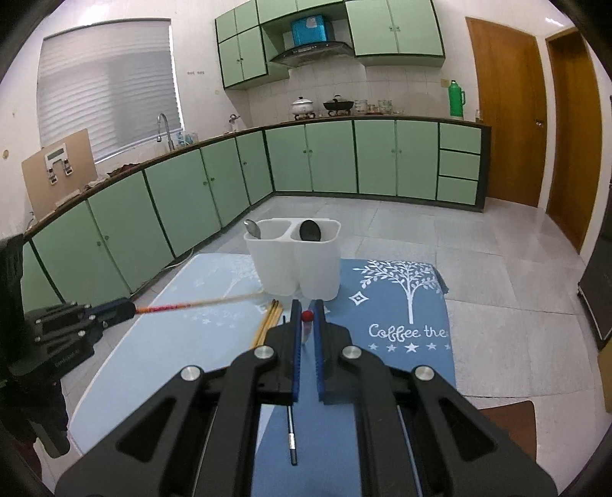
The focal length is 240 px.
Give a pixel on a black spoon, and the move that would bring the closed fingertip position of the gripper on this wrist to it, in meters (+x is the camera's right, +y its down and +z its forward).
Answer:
(309, 230), offset (0.004, -0.068, 0.251)

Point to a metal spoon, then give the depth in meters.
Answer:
(253, 228), 0.399 meters

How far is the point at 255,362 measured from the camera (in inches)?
2.87

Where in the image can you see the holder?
(295, 263)

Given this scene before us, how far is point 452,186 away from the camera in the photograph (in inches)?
66.12

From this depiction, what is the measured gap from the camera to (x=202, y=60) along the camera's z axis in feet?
5.770

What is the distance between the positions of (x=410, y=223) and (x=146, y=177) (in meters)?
1.897

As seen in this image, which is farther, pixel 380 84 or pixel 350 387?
pixel 380 84

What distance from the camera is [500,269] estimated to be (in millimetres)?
1056

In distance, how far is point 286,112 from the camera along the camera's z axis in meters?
2.487

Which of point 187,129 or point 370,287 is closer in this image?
point 370,287

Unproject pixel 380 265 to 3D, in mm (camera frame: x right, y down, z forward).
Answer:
(149, 32, 456)

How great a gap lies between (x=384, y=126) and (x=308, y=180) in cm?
94.2

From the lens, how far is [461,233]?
1.436 metres

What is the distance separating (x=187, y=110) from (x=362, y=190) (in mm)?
1961

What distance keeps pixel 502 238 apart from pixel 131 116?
10.384 feet

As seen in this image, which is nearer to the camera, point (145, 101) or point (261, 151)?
point (145, 101)

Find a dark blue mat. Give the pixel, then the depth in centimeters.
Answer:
(401, 314), 34.6 centimeters

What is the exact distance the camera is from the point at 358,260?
1.576ft

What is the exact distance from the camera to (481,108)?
4.987 ft

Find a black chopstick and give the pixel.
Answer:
(291, 435)

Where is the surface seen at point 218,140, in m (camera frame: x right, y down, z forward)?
(-0.725, -0.904, 1.684)
